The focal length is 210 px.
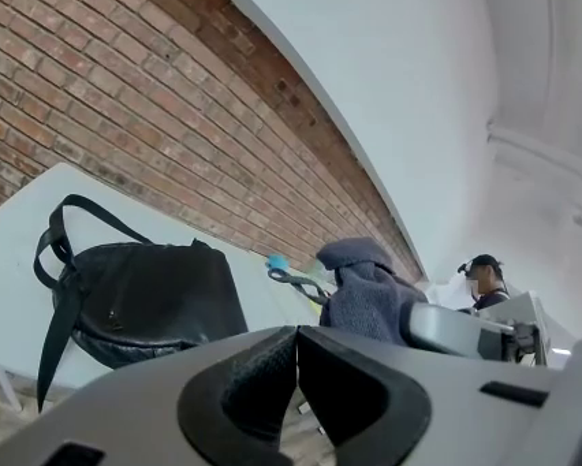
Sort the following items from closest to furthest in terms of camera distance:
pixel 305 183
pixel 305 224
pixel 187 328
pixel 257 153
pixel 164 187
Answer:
1. pixel 187 328
2. pixel 164 187
3. pixel 257 153
4. pixel 305 183
5. pixel 305 224

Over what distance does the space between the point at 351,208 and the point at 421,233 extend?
0.805 metres

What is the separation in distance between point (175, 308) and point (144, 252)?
0.544 feet

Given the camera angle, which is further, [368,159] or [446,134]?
[446,134]

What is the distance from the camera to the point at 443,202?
1.438 meters

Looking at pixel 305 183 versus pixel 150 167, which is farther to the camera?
pixel 305 183

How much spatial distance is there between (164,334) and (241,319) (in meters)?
0.129

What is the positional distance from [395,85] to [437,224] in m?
1.389

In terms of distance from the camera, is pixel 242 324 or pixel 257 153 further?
pixel 257 153

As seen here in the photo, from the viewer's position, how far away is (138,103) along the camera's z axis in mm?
474

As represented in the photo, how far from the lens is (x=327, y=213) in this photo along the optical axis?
1.109m

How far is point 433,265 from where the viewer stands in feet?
7.167

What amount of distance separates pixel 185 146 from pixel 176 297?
0.529 meters

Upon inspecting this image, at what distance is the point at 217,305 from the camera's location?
0.322 m

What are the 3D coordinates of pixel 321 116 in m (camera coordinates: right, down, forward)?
(0.128, -0.486, 0.787)

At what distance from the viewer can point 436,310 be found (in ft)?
0.351

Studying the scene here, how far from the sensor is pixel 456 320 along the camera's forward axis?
0.104 meters

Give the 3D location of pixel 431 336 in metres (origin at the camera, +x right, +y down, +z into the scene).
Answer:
(0.081, 0.061, 0.099)

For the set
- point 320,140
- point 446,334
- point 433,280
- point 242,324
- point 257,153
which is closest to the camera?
point 446,334

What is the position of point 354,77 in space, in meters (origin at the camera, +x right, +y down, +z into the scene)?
(0.223, -0.550, 0.605)

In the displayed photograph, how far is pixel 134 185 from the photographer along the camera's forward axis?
0.589m

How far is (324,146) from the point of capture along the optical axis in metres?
0.875

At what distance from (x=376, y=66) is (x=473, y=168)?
4.984ft
